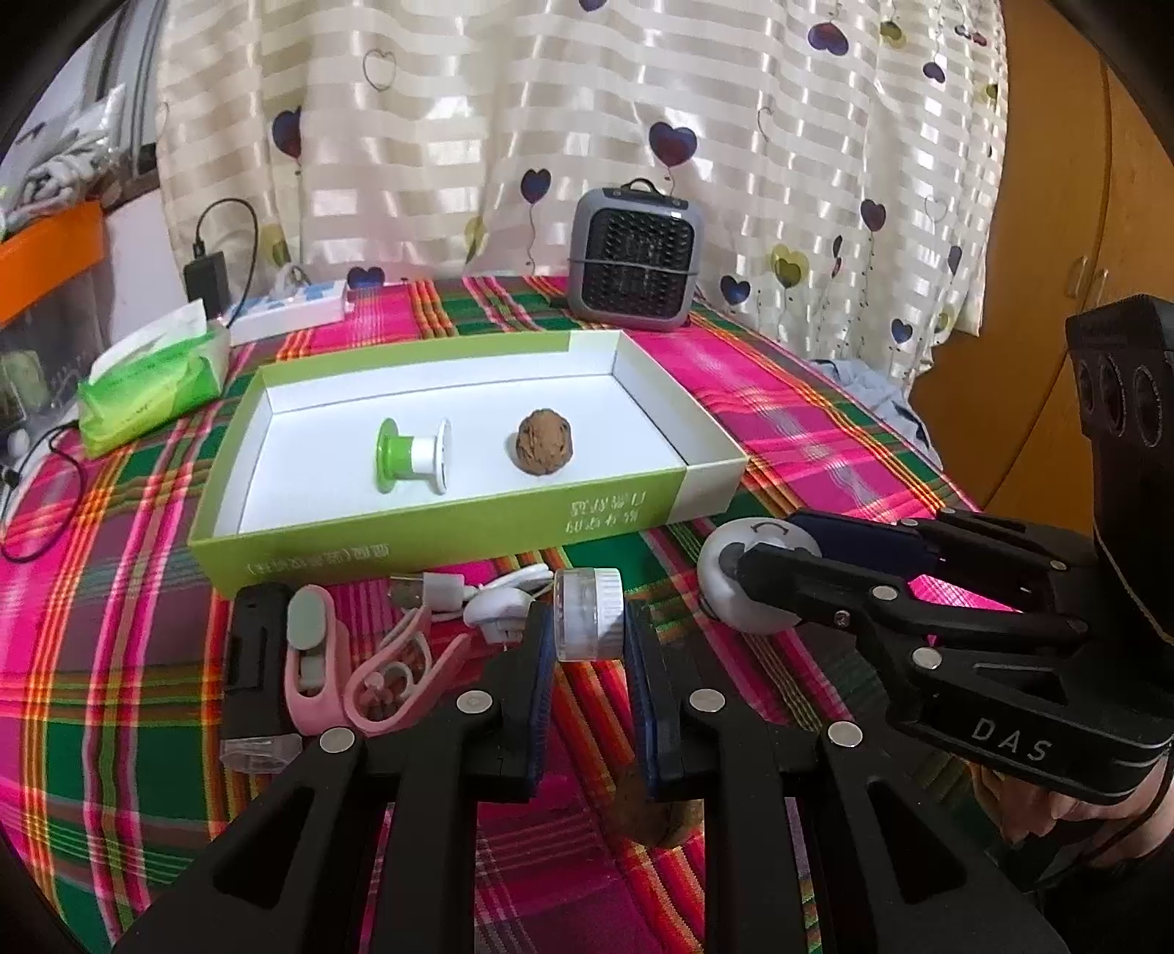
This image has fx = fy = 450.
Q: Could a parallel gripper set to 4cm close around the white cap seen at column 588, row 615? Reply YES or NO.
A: YES
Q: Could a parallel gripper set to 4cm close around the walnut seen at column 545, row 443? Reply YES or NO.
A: YES
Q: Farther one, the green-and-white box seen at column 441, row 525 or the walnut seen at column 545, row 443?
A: walnut
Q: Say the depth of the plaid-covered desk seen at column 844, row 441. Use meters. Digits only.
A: 0.303
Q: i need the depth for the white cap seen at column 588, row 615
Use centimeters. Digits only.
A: 11.4
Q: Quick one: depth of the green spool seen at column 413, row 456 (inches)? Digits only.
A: 7.4
